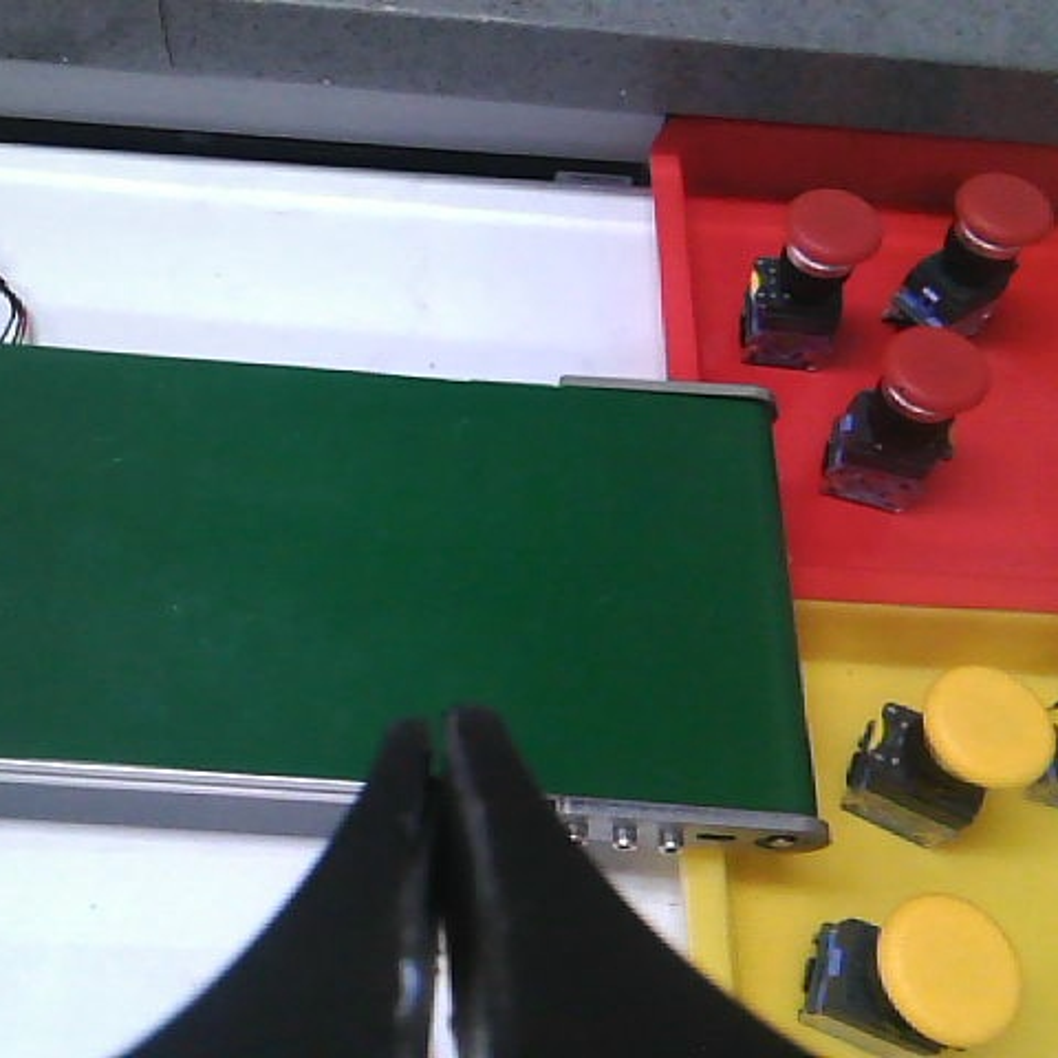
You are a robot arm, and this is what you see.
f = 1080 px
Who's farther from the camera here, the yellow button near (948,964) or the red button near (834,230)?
the red button
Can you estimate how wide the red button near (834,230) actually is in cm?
3.5 cm
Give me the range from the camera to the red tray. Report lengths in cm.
44.4 cm
